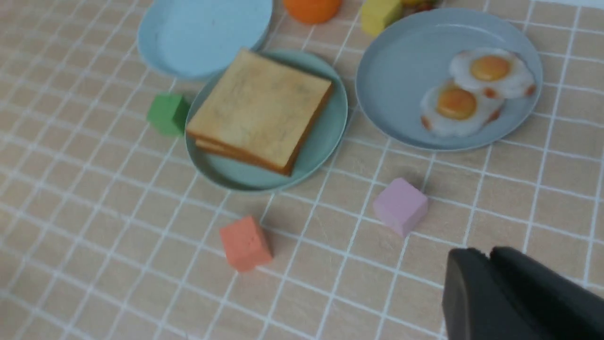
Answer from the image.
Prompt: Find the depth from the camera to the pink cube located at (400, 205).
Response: 37.8 cm

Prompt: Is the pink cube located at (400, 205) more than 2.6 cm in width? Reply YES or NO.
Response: YES

